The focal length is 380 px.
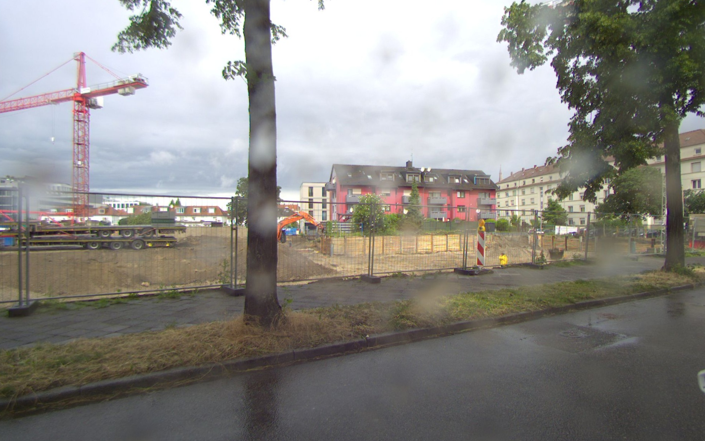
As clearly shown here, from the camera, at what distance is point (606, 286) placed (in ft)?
29.1

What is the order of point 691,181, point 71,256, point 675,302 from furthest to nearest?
point 691,181, point 71,256, point 675,302

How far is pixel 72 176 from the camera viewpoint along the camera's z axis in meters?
75.0

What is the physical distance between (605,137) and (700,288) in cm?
494

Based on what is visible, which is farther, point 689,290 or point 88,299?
point 88,299

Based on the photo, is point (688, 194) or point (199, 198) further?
point (688, 194)

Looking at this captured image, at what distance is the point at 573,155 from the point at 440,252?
37.7m

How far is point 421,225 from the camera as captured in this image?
61.5 m

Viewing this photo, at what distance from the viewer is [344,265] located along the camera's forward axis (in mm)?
35474

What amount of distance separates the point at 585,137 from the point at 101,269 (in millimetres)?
29036

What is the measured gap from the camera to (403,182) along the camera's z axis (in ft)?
239

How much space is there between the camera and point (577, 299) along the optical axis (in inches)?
303

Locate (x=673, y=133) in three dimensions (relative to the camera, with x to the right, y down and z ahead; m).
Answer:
(10.02, -2.61, 11.76)

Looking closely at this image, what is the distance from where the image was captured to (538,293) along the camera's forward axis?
25.0 ft

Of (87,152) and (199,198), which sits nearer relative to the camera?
(199,198)

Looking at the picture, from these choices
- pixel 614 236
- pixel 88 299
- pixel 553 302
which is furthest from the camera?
pixel 614 236

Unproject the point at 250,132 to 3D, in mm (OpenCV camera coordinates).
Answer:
(-1319, -1087, 4876)

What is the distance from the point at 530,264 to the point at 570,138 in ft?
13.9

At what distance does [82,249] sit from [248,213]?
2798 cm

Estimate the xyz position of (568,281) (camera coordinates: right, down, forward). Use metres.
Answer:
(5.31, 1.43, 9.21)

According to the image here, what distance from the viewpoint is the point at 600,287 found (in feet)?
28.4

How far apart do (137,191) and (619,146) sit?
1240cm

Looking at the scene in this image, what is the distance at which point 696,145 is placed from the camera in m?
68.1
